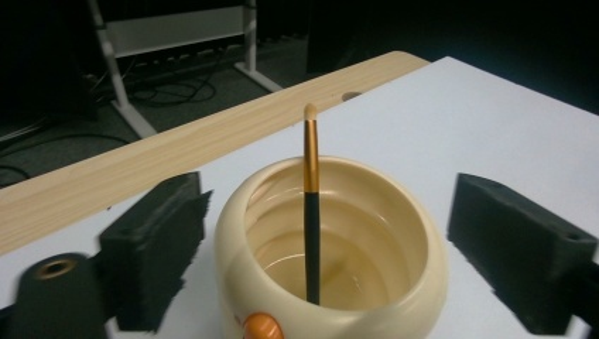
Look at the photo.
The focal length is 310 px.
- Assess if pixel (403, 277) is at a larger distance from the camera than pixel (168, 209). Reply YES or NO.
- YES
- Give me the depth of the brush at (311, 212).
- 157 mm
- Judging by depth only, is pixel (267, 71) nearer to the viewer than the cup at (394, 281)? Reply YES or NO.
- NO
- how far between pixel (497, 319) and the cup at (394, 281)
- 103 mm
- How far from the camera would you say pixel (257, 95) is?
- 1745 mm
